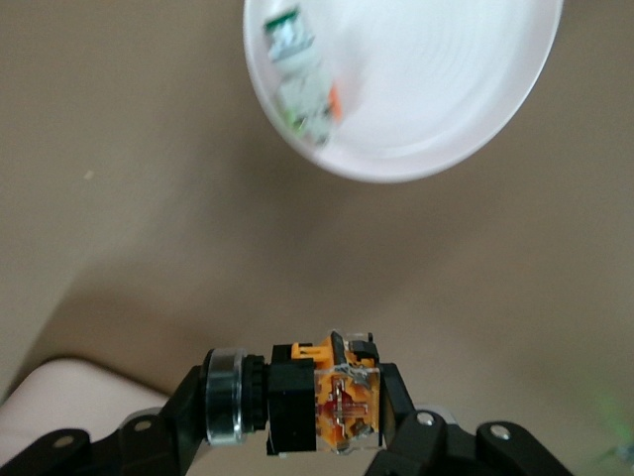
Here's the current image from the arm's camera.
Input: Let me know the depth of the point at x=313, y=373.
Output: approx. 14.1 cm
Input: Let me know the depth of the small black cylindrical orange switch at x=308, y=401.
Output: approx. 13.9 cm
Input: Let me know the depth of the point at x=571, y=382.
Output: approx. 44.0 cm
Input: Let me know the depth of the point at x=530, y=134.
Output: approx. 28.2 cm
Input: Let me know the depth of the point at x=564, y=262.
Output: approx. 34.6 cm
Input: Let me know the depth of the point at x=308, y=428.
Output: approx. 14.0 cm
